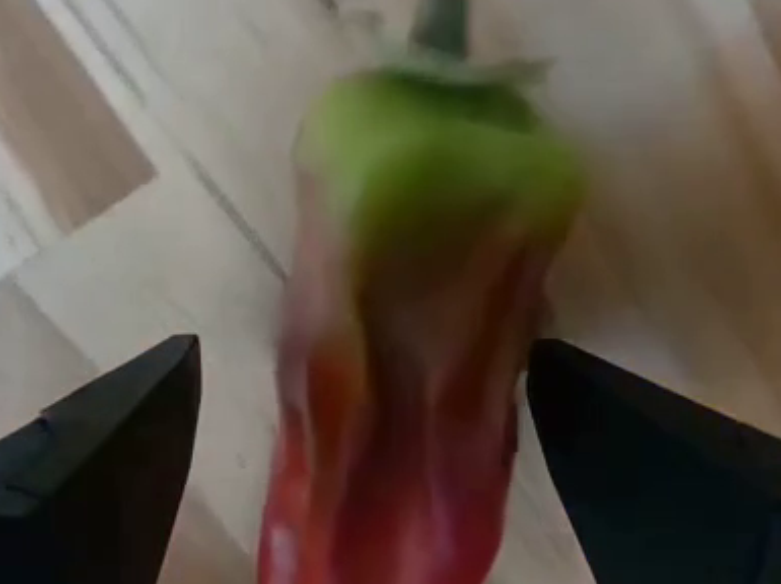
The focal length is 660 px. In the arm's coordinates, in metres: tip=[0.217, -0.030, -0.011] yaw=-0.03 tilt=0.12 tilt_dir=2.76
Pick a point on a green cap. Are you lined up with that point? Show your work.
Green cap: pixel (437, 169)
Spot straight below the gripper: (379, 369)
Offset right in the picture ~ 0.008 m
Offset up in the picture ~ 0.036 m
Picture right, in the arm's axes = (cos(yaw), sin(yaw)) = (cos(-0.03), sin(-0.03)) = (1.000, -0.030)
Picture up, in the arm's axes = (-sin(yaw), cos(yaw)) = (0.030, 1.000)
Move = offset right * picture right + offset up * picture up = 0.008 * (1.000, -0.030) + 0.036 * (0.030, 1.000) = (0.009, 0.036) m
New position = tip + move = (0.217, -0.030) + (0.009, 0.036) = (0.226, 0.006) m
Length of the move = sqrt(0.009**2 + 0.036**2) = 0.037 m
Lined up (within 0.02 m)? 0.037 >= 0.02, so no
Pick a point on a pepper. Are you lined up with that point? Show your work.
Pepper: pixel (398, 432)
Spot straight below the gripper: (379, 369)
Offset right in the picture ~ 0.004 m
Offset up in the picture ~ -0.003 m
Picture right, in the arm's axes = (cos(yaw), sin(yaw)) = (cos(-0.03), sin(-0.03)) = (1.000, -0.030)
Picture up, in the arm's axes = (-sin(yaw), cos(yaw)) = (0.030, 1.000)
Move = offset right * picture right + offset up * picture up = 0.004 * (1.000, -0.030) + (-0.003) * (0.030, 1.000) = (0.004, -0.003) m
New position = tip + move = (0.217, -0.030) + (0.004, -0.003) = (0.221, -0.033) m
Length of the move = sqrt(0.004**2 + (-0.003)**2) = 0.005 m
Lined up (within 0.02 m)? 0.005 < 0.02, so yes
